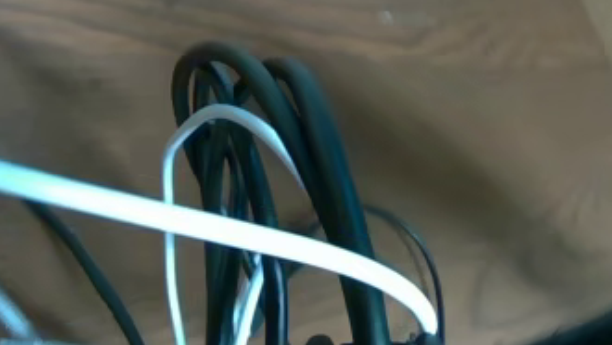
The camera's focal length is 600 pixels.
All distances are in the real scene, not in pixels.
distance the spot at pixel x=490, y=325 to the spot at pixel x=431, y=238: 0.08 m
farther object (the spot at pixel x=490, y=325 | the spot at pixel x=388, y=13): the spot at pixel x=388, y=13
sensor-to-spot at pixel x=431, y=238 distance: 0.44 m
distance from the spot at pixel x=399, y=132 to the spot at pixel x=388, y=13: 0.12 m
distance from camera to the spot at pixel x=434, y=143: 0.49 m
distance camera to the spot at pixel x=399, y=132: 0.46 m
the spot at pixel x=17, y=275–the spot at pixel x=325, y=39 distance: 0.27 m
